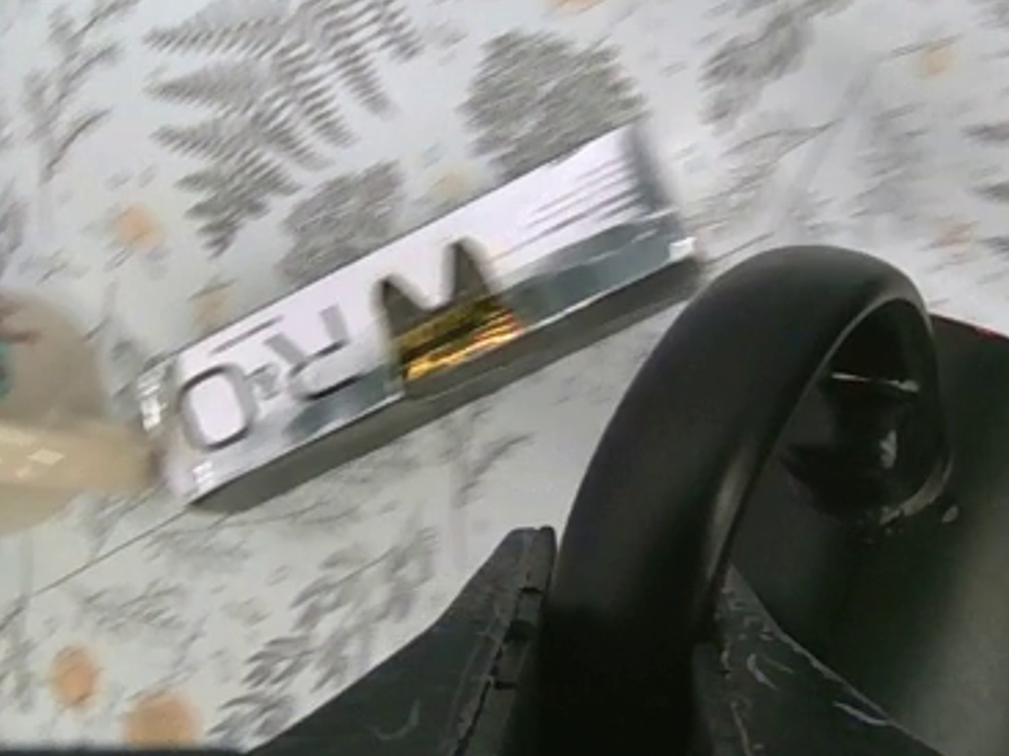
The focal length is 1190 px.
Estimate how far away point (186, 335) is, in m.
0.43
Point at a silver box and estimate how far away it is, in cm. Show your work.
Pixel: (561, 252)
Edge pixels: (161, 457), (671, 201)
Apparent size = sqrt((671 - 161)^2 + (457 - 201)^2) = 571 px
Actual size: about 18.4 cm
Depth = focal length * actual size / apparent size = 1190 * 18.4 / 571 = 38.3 cm
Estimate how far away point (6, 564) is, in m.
0.44
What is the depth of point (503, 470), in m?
0.41
